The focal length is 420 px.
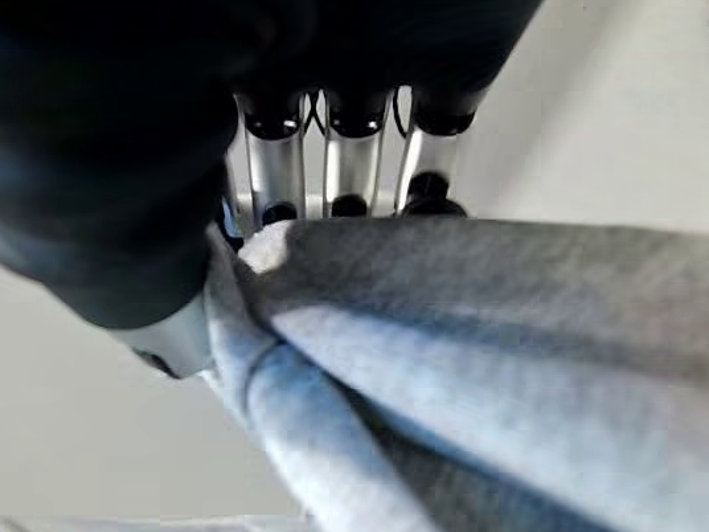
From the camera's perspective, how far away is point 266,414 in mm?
89

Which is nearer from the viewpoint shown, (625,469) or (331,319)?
(625,469)

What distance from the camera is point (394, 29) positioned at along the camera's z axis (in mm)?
73

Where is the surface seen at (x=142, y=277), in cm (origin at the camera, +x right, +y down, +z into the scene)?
(-4.2, 0.2, 8.0)

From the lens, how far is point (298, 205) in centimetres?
14.7

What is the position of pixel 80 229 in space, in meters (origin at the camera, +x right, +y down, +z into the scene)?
(-0.045, -0.006, 0.064)

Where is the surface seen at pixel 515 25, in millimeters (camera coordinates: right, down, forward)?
(27, -40, 78)

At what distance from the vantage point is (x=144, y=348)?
0.10m

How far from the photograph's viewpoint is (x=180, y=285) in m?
0.09

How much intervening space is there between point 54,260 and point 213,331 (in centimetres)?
3.9

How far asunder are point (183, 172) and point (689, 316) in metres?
0.09

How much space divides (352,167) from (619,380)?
0.307ft

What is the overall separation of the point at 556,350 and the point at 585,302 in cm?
1.2

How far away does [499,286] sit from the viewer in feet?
0.31

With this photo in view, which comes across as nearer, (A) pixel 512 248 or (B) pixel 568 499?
(B) pixel 568 499

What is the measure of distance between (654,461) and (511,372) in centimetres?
2.4

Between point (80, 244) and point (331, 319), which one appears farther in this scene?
point (331, 319)

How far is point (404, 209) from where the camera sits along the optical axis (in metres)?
0.16

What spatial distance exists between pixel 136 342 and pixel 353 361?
5.4cm

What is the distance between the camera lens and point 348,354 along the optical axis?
91 millimetres

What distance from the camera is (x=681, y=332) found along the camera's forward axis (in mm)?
81
